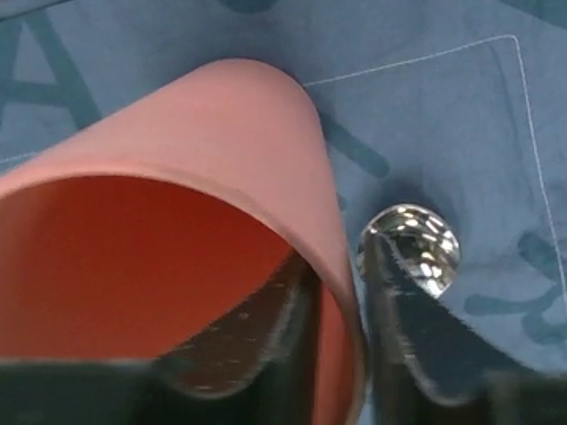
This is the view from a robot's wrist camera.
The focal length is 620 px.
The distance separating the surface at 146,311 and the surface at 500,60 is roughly 144 mm.
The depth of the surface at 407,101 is 221 mm.
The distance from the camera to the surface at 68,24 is 221 mm.
